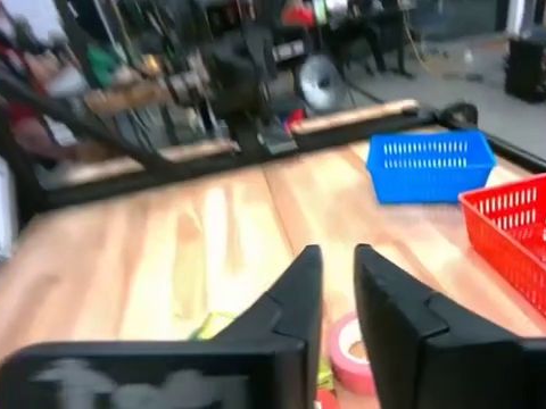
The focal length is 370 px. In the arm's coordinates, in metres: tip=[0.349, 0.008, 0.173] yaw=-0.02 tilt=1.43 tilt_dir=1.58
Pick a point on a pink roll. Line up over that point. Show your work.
Pink roll: pixel (345, 352)
Spot straight below the gripper: below the picture
Offset right in the picture ≈ -0.012 m
Offset up in the picture ≈ 0.104 m
Picture right, in the arm's axes = (cos(yaw), sin(yaw)) = (cos(-0.02), sin(-0.02)) = (1.000, -0.020)
Picture up, in the arm's axes = (-sin(yaw), cos(yaw)) = (0.020, 1.000)
Move = offset right × picture right + offset up × picture up = -0.012 × (1.000, -0.020) + 0.104 × (0.020, 1.000) = (-0.010, 0.104) m
Target = tip + move = (0.349, 0.008) + (-0.010, 0.104) = (0.339, 0.112) m
Length of the move = √((-0.010)² + 0.104²) = 0.104 m
Lined up to begin with (within 0.02 m)? 0.104 ≥ 0.02, so no
